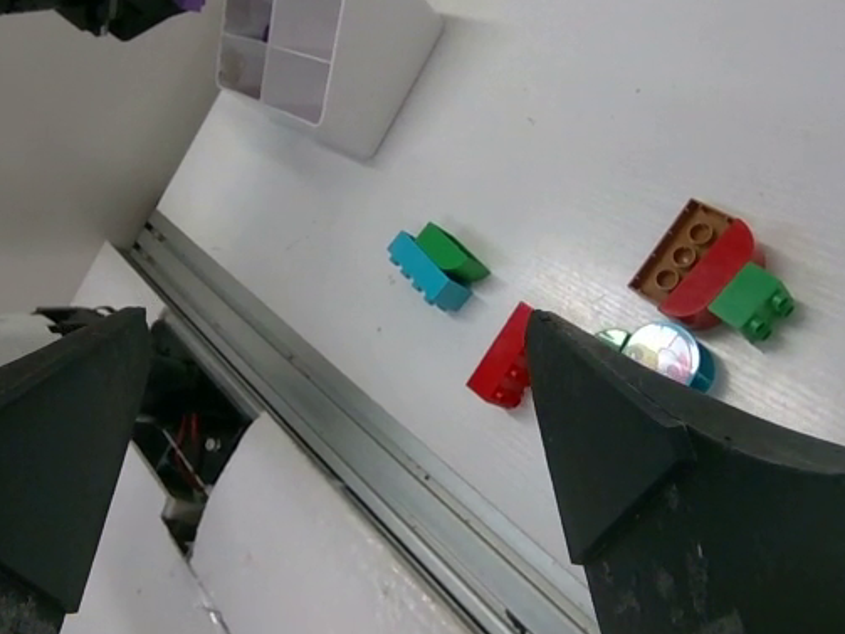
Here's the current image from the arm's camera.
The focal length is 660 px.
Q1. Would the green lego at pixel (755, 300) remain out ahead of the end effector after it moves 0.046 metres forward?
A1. Yes.

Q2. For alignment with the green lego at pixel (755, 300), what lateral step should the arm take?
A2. Right: 0.200 metres.

